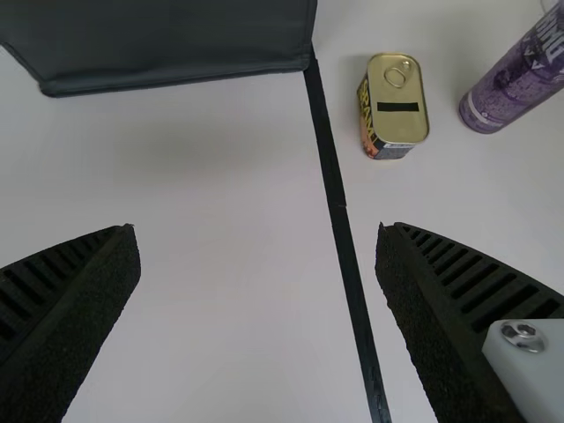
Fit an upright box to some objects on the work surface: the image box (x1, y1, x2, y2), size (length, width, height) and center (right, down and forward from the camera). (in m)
rectangular tin can: [357, 53, 429, 160], [0.102, 0.060, 0.049], [0.111, -0.106, 0.365] m

